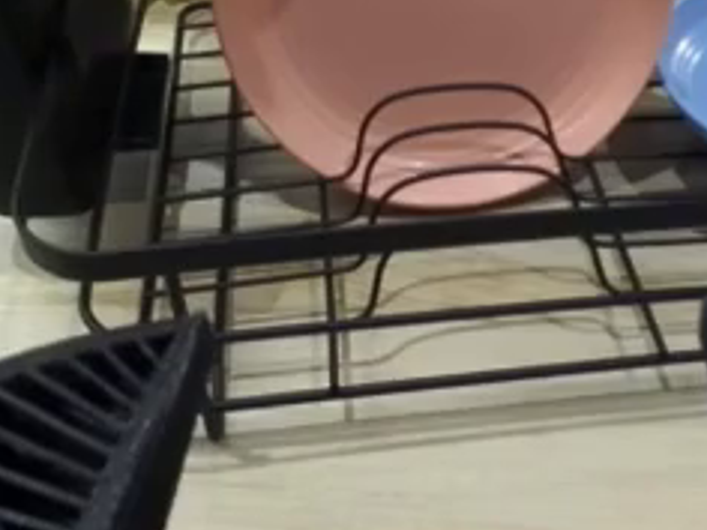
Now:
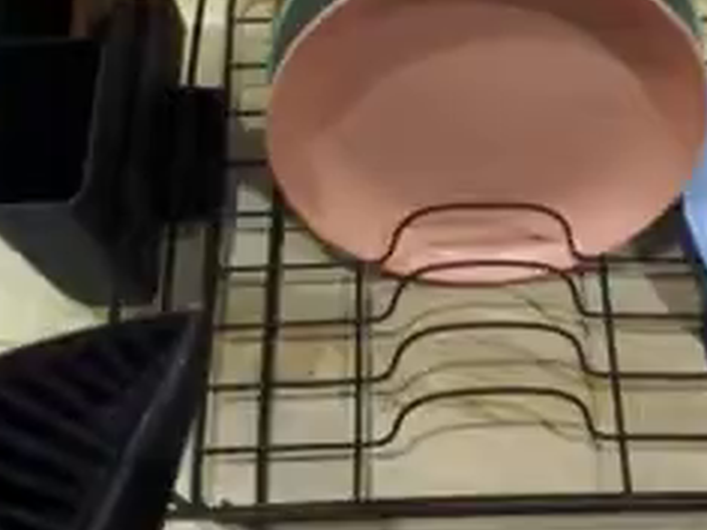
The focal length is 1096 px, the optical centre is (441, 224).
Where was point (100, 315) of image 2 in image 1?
[28, 266]
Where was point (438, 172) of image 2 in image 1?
[398, 66]
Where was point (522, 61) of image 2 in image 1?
out of view
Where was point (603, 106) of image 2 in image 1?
out of view
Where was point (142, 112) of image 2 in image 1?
out of view
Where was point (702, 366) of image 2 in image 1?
out of view
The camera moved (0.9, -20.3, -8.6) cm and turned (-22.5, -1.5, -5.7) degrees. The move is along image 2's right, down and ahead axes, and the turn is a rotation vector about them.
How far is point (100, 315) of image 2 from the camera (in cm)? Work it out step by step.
Same point in image 1: (28, 266)
Lens distortion: small
Corrected for the turn = (28, 266) rotated by (22.5, 1.5, 5.7) degrees = (52, -223)
Shift in y = -223 − 315 = -538 px
Pixels from centre = -223 − 224 = -447 px
Depth = (focal length × move down − pixels from centre × move ahead) / shift = (1096 × (-20.3) − (-447) × (-8.6)) / (-538) = (-22248.8 − 3844.2) / (-538) = -26093 / (-538) = 48.5 cm
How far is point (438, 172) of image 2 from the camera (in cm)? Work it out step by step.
Same point in image 1: (398, 66)
Lens distortion: small
Corrected for the turn = (398, 66) rotated by (22.5, 1.5, 5.7) degrees = (465, -429)
Shift in y = -429 − 172 = -601 px
Pixels from centre = -429 − 224 = -653 px
Depth = (focal length × move down − pixels from centre × move ahead) / shift = (1096 × (-20.3) − (-653) × (-8.6)) / (-601) = (-22248.8 − 5615.8) / (-601) = -27864.6 / (-601) = 46.4 cm
